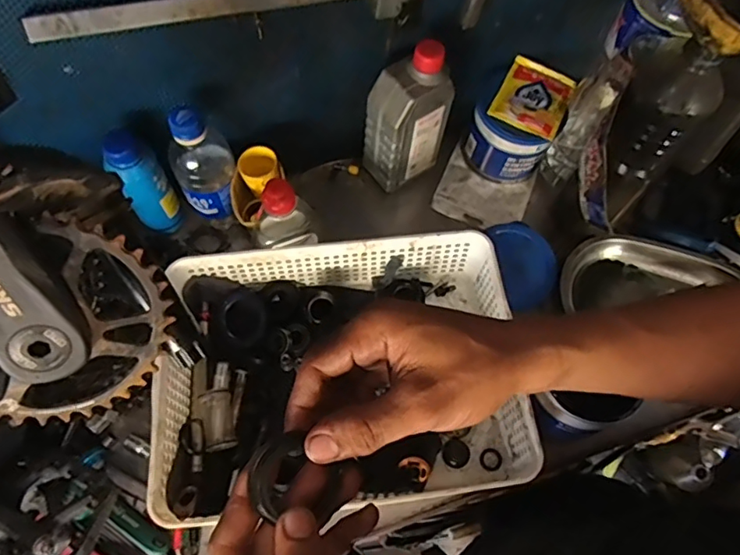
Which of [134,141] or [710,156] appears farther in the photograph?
[710,156]

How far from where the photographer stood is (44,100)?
476 millimetres

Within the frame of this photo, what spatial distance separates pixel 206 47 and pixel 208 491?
40.5cm

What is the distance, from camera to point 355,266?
0.579 meters

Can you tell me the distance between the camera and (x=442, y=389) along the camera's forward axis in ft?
0.891

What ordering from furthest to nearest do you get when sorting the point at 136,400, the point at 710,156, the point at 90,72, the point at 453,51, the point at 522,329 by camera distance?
the point at 710,156 → the point at 453,51 → the point at 136,400 → the point at 90,72 → the point at 522,329

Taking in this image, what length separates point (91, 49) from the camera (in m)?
0.457

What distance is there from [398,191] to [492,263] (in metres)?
0.184

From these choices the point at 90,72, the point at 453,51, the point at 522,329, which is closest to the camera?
the point at 522,329

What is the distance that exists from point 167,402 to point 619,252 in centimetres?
52.0

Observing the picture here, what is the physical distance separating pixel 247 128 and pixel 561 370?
42.2cm

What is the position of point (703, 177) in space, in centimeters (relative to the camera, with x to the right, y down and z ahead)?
(42.5, -12.7, 68.5)

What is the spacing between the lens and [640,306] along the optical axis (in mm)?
337

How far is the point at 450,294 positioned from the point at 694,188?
1.168 ft

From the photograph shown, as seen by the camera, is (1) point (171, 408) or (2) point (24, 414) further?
(1) point (171, 408)

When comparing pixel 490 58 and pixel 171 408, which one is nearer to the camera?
pixel 171 408

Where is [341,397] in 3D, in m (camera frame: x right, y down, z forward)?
(-0.017, 0.075, 0.334)

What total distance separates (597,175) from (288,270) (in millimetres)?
326

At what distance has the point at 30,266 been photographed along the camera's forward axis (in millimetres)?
270

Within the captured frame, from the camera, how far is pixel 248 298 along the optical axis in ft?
1.894

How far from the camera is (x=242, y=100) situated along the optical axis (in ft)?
1.804

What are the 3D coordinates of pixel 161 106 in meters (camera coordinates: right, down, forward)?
(-0.201, -0.165, 0.519)

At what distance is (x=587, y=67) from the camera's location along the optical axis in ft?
2.153
